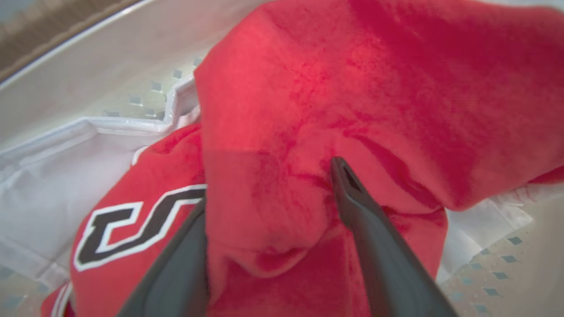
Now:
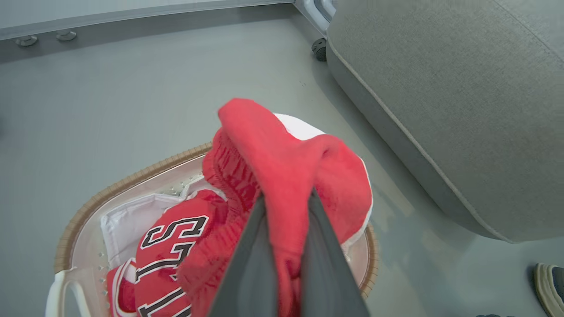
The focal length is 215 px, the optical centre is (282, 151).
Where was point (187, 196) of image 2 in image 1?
[179, 118]
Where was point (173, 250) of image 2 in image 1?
hidden
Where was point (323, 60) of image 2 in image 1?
out of view
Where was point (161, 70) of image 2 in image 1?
out of view
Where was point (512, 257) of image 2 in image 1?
out of view
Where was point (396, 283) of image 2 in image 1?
hidden
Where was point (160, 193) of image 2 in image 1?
[107, 117]
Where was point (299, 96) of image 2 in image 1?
out of view
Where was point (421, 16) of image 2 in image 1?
out of view
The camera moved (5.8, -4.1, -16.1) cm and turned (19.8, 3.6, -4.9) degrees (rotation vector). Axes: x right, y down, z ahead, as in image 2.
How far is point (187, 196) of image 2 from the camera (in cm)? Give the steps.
In image 1: (179, 118)
Lens distortion: small
Without the rotation = (179, 118) rotated by (-19.8, -3.6, 4.9) degrees = (162, 183)
Parallax in x = 162 - 187 = -25 px
Pixels from centre = 162 - 282 = -120 px
Depth = (focal length · move right - pixels from centre · move ahead) / parallax = (215 · 5.8 - (-120) · (-16.1)) / (-25) = (1247 - 1932) / (-25) = -685 / (-25) = 27.4 cm
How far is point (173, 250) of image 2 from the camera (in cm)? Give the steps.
In image 1: hidden, so can't triangulate
Depth by eye ≈ 21.2 cm
